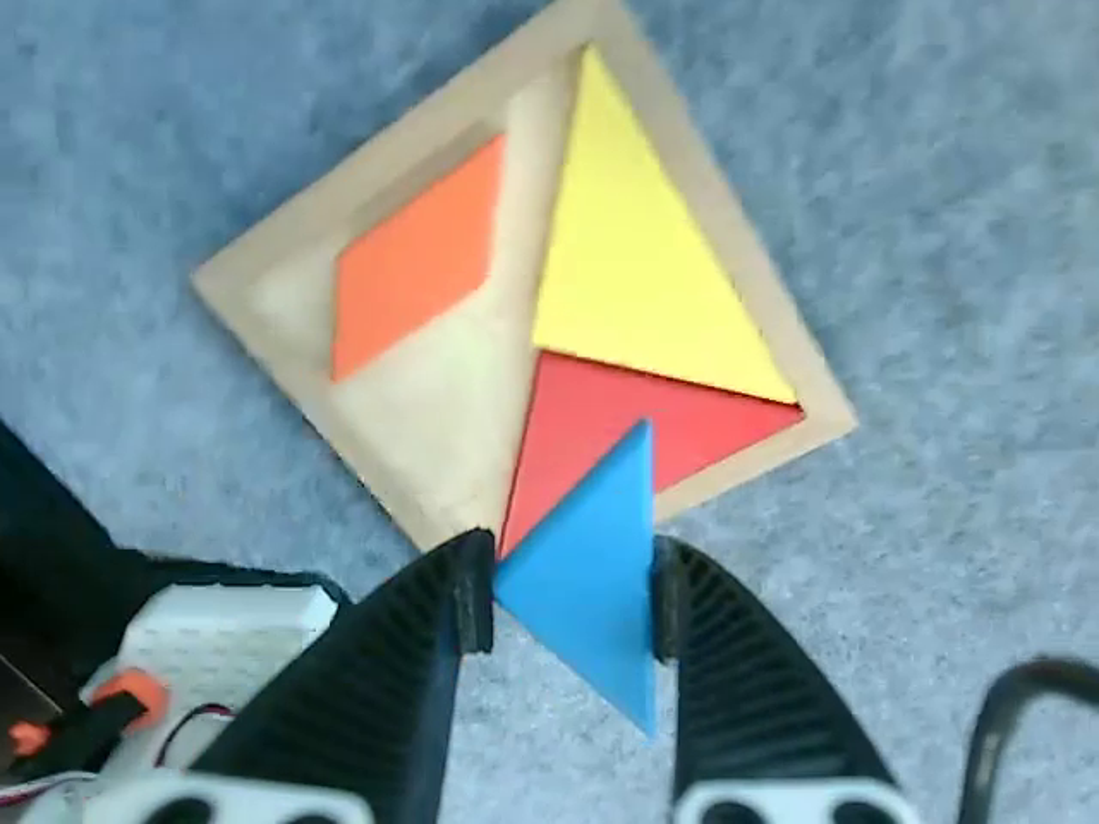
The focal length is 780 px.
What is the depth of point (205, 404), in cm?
21.8
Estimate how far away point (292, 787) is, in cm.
7.8
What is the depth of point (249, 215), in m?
0.196
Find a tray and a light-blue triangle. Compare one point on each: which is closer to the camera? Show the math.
Tray: at (260, 284), depth ≈ 20.3 cm
Light-blue triangle: at (584, 593), depth ≈ 11.9 cm
Compare the depths: 11.9 < 20.3
Answer: light-blue triangle
